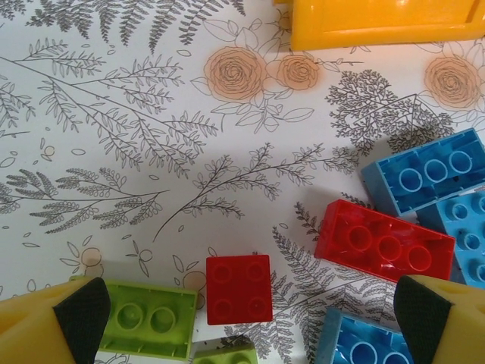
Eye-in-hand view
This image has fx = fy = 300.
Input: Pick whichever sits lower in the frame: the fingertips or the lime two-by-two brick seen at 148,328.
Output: The lime two-by-two brick seen at 148,328.
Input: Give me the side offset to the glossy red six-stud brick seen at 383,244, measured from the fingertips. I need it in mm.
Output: Right 69 mm.
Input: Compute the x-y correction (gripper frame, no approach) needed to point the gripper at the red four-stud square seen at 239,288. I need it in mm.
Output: Left 5 mm; down 35 mm.
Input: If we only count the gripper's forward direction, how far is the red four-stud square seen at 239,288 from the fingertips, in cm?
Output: 3.5 cm.
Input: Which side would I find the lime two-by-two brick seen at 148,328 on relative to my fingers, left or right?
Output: Left.
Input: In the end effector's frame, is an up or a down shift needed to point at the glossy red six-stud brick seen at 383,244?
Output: Down.
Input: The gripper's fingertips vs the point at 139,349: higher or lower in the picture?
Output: Higher.
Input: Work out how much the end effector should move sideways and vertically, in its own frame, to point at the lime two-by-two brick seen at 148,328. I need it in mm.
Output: Left 50 mm; down 57 mm.
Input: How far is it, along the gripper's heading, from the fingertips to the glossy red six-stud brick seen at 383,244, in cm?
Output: 5.4 cm.
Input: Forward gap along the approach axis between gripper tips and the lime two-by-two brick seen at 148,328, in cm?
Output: 2.9 cm.
